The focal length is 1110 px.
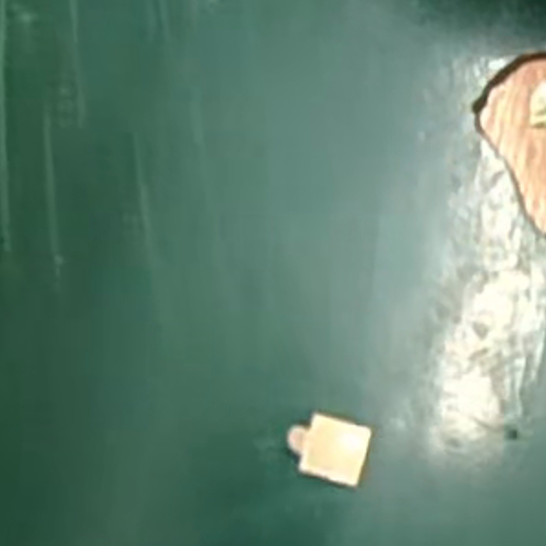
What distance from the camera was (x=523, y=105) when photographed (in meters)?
0.129

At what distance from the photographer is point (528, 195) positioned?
12.5cm

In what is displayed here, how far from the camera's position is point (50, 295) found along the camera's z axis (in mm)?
123

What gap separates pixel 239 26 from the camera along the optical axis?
135 mm

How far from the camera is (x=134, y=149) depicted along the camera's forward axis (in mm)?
130

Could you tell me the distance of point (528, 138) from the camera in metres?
0.128

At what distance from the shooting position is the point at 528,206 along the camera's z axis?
0.125 metres
